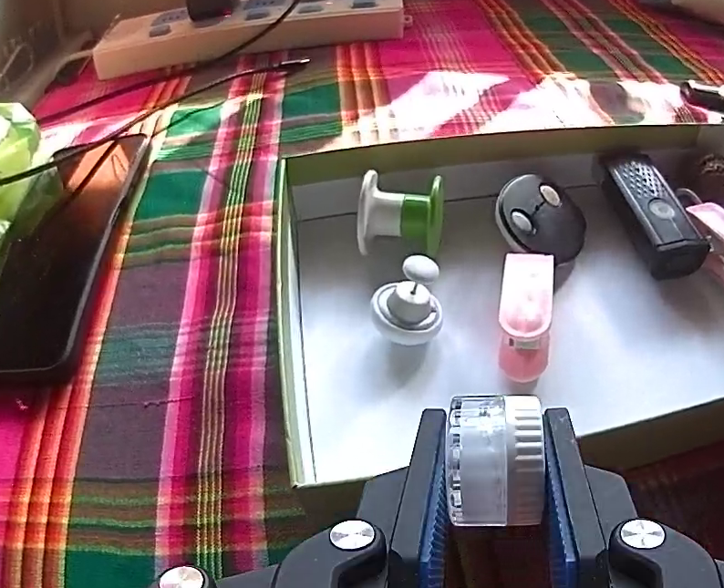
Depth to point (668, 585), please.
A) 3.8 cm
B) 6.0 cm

B

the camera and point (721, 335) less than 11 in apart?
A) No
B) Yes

B

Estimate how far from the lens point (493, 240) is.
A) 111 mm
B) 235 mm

B

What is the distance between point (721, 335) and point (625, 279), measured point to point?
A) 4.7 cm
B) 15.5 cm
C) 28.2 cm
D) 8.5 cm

A

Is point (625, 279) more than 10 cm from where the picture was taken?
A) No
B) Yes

B

